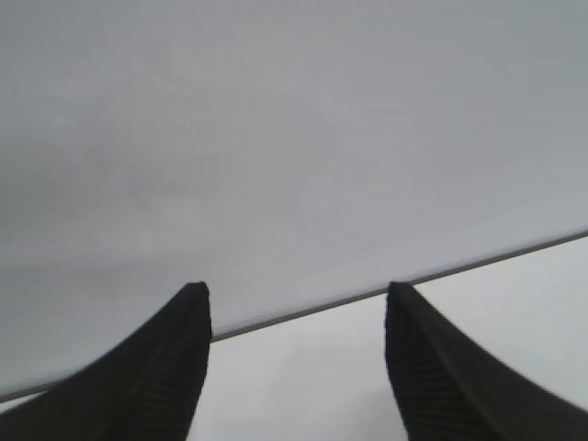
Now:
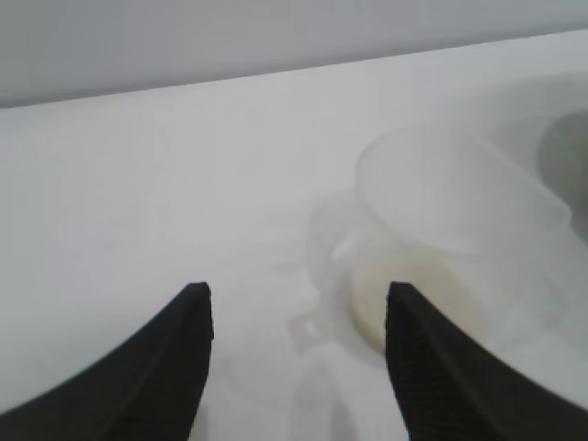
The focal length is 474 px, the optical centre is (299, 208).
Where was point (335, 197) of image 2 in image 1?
out of view
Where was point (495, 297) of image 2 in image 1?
out of view
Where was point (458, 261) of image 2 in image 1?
out of view
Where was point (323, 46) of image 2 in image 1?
hidden
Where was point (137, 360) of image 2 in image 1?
on the gripper
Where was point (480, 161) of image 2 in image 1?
out of view
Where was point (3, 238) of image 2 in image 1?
out of view
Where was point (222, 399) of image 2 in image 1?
out of view
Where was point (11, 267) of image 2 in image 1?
out of view
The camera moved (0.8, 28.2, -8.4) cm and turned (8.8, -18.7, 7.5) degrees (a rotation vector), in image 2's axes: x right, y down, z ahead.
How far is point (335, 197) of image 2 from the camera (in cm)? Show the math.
In image 1: out of view, so can't triangulate
Depth by eye ≈ 28.6 cm
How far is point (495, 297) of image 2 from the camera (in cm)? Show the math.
In image 1: out of view, so can't triangulate
Depth by eye ≈ 23.0 cm
